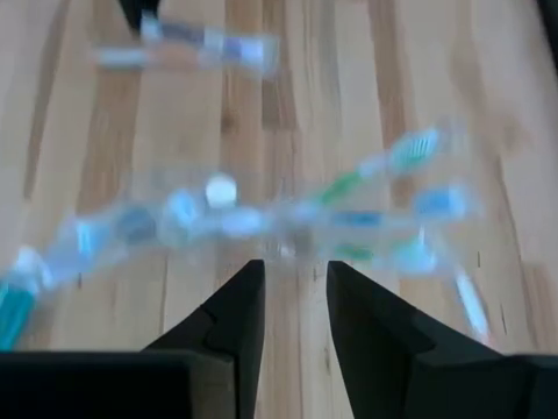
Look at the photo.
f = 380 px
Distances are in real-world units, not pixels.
### Say how far the spot at (398, 221) is from the spot at (355, 58).
8 inches.

### What's the as-the-crow-flies distance from the spot at (347, 239) to the spot at (42, 70)?
14 inches.

### What's the distance from my viewpoint to the spot at (347, 239)?
15 inches.

### What is the distance between the spot at (269, 183) and the spot at (417, 186), measured point to point?
6 inches.

